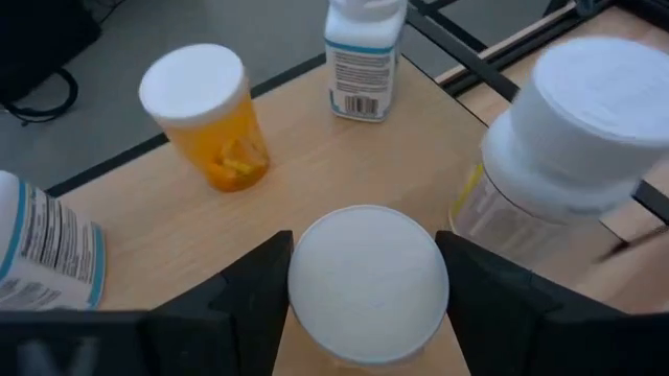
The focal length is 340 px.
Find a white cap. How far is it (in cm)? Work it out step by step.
Position in the image: (368, 277)
Opposite edges: (289, 285), (447, 285)
Span in the image = 447 − 289 = 158 px
True span ≈ 4.4 cm
Distance = focal length × true span ÷ span in the image = 340 × 4.4 ÷ 158 = 9.5 cm
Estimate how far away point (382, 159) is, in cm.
19.6
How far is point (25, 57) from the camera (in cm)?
157.1
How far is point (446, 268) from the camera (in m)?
0.095
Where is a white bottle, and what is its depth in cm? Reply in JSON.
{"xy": [366, 21], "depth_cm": 15.5}
